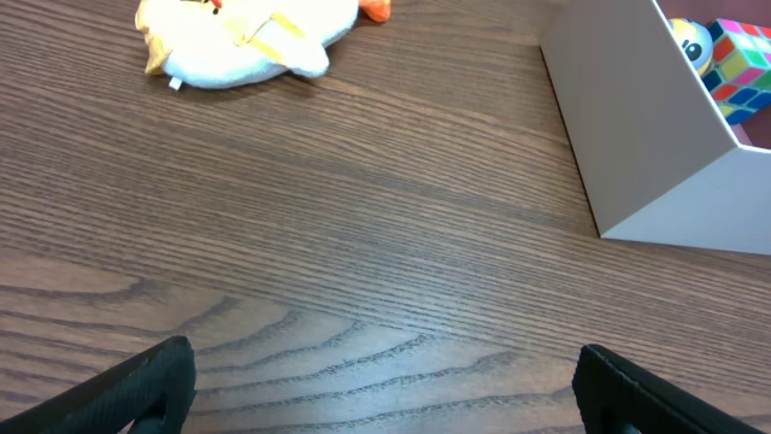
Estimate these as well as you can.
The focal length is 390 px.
- To push the duck @ 223,42 away from the gripper, which side of it should your hand go on, left or right, as seen from the camera?
- Right
- In a sideways sweep starting at the far left edge of the camera view, does the gripper line up with the duck @ 223,42 before or after its current spot?
- Before
